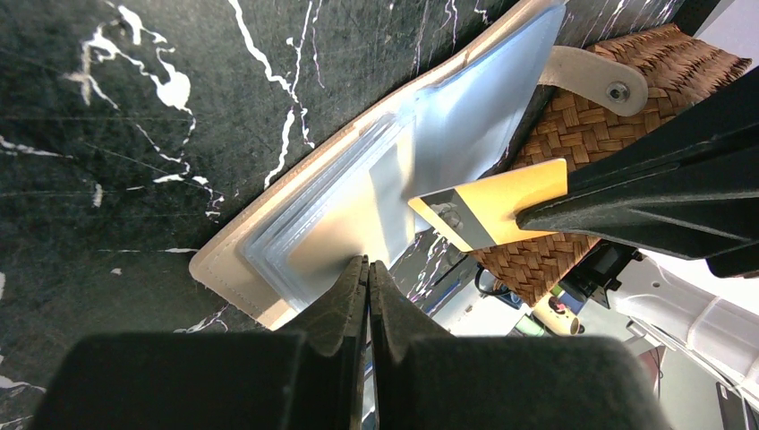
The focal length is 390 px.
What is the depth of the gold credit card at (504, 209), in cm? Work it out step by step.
Real span ~ 5.4 cm
Edges: (435, 227), (566, 193)
Apparent span = sqrt((566 - 435)**2 + (227 - 193)**2) = 135 px
Depth = focal length * real span / apparent span = 390 * 5.4 / 135 = 15.6 cm
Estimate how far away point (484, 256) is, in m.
0.328
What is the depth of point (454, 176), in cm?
17.6
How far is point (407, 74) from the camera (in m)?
0.114
